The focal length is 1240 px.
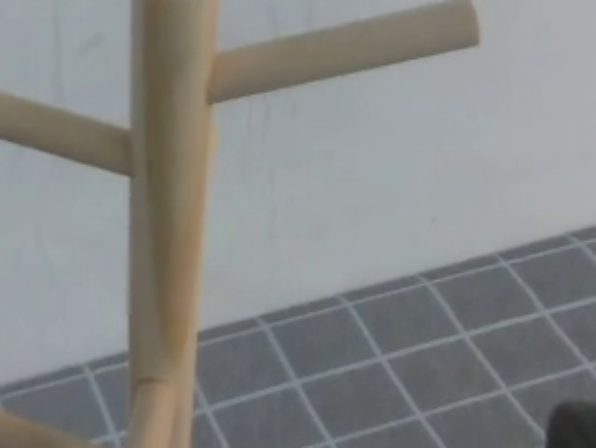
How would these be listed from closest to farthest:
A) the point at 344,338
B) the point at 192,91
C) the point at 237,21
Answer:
1. the point at 192,91
2. the point at 237,21
3. the point at 344,338

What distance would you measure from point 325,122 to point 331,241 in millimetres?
75

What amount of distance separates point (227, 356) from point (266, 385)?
0.091 ft

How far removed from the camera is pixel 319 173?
629 millimetres

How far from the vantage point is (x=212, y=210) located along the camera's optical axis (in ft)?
2.003

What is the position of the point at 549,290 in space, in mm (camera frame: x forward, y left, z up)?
(688, -133, -36)

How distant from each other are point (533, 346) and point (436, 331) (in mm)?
48

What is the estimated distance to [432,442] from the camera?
59.5cm

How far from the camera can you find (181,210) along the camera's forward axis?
0.321 m

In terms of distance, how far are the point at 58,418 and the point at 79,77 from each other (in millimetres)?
166

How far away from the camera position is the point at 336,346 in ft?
2.117

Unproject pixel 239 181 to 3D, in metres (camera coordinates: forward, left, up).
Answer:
(0.608, 0.028, 0.021)

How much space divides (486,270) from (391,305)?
6.2 centimetres

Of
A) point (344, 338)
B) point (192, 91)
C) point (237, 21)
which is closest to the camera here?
point (192, 91)

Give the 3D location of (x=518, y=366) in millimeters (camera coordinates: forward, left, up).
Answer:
(639, -109, -71)

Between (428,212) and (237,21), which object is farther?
(428,212)

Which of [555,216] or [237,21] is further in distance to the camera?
[555,216]

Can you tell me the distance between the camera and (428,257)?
2.294ft

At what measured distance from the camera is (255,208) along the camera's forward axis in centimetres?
62.2

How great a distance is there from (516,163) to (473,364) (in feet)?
0.389

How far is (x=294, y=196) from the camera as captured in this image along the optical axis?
0.630 meters

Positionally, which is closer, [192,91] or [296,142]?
[192,91]

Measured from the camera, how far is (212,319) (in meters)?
0.653
